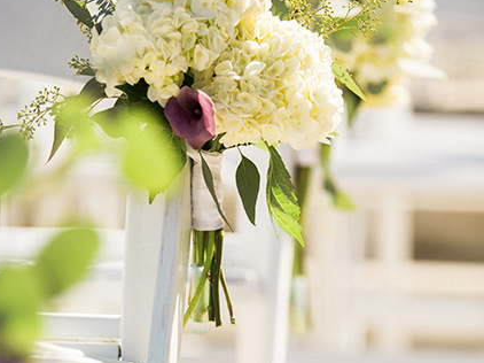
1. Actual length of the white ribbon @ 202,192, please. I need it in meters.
Best guess, 0.074 m.
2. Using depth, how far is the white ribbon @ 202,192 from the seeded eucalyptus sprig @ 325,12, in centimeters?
About 20.3 cm apart.
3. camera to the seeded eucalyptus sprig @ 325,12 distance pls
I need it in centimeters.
Depth: 131.6 cm.
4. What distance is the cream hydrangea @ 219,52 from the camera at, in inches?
48.7 in.
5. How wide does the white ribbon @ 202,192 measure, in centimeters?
The white ribbon @ 202,192: about 2.9 cm.
